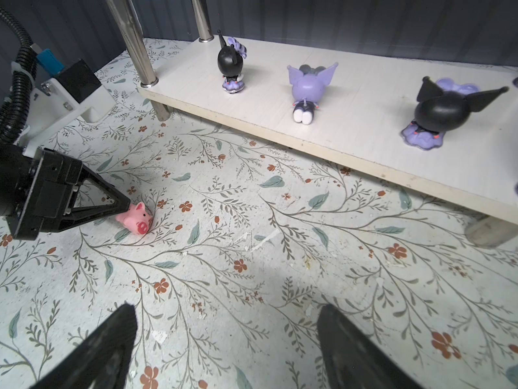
Robot, how far up or down in your own frame do you need to shift to line up with the purple toy located at <309, 80> (cm)? Answer: up 8.0 centimetres
What's the approach distance from the fingertips to the purple toy located at <309, 80> (cm)? Answer: 20.3 centimetres
Can you see if the pink pig located at <135, 219> is left of the fingertips? Reply YES or NO. Answer: YES
How far does the purple toy located at <309, 80> sit to either side of the jaws (cm)? Answer: right 9.3 centimetres
